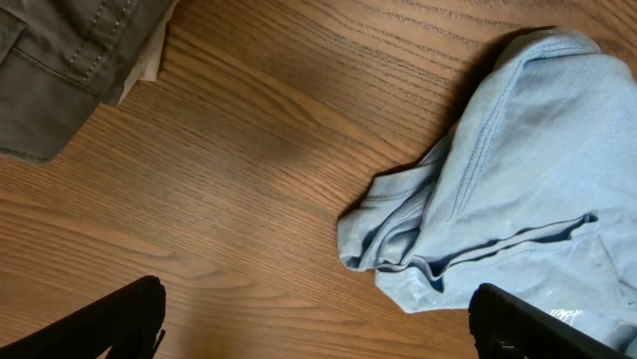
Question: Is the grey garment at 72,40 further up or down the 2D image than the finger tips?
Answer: up

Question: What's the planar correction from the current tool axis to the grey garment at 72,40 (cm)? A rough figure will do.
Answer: 9 centimeters to the left; 7 centimeters up

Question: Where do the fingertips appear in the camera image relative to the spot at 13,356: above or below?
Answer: above

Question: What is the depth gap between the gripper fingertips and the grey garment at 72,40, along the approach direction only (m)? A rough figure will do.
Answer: 0.06 meters

